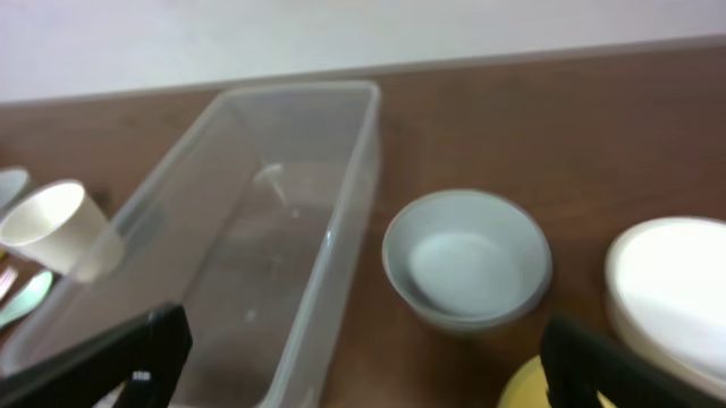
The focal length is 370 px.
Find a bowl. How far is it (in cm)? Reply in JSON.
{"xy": [467, 258], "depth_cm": 32.0}
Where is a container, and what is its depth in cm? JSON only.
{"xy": [241, 222], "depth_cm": 40.6}
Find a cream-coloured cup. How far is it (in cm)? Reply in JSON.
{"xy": [53, 222], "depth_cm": 36.0}
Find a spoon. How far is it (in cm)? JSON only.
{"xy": [24, 302], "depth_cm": 38.4}
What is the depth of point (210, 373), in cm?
29.3
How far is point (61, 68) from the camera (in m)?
0.701
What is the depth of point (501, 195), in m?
0.363
